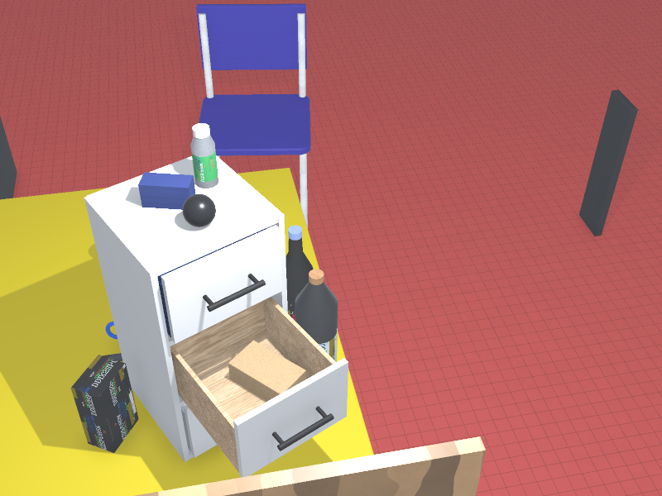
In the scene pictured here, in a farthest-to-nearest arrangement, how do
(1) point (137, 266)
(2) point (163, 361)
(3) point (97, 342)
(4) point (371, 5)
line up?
(4) point (371, 5)
(3) point (97, 342)
(2) point (163, 361)
(1) point (137, 266)

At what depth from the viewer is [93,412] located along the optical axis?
1.562 metres

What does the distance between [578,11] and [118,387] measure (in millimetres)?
4380

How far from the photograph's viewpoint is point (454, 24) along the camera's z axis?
491.9 centimetres

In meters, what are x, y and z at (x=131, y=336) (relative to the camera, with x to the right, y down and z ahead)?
(-0.390, 0.172, 1.570)

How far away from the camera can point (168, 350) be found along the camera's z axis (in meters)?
1.414

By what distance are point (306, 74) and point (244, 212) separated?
3129mm

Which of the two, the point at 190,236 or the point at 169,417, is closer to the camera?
the point at 190,236

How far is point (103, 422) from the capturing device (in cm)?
157.2

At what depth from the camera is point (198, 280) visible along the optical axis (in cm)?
134.9

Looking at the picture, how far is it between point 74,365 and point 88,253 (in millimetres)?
393

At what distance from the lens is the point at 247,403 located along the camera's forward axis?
1508 mm

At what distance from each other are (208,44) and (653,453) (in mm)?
2178

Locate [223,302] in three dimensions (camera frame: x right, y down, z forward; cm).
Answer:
(-18.2, 9.3, 136.5)

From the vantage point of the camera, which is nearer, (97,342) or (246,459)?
(246,459)

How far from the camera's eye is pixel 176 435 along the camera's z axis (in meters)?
1.586

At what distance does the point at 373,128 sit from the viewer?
3999 mm
